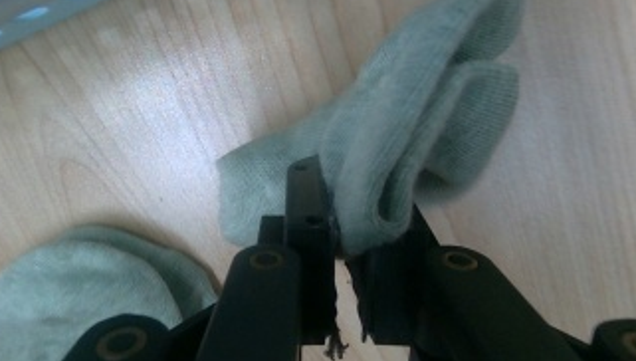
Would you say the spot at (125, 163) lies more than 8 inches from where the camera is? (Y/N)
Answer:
N
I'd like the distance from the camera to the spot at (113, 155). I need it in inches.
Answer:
It's 5.5 inches away.
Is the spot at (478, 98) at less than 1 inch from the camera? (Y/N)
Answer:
N
